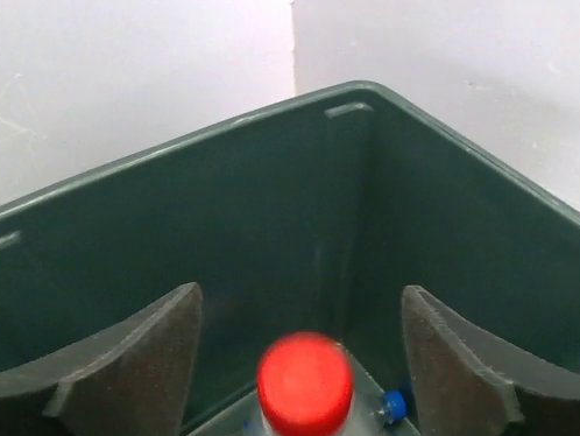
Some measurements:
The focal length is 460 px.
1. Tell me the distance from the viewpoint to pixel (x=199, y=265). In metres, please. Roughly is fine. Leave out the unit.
0.36
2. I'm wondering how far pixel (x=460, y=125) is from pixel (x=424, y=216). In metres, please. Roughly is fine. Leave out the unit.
0.15
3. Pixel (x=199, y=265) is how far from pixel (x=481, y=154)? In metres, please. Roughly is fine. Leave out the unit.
0.22
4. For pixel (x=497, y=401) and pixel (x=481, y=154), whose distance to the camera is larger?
pixel (x=481, y=154)
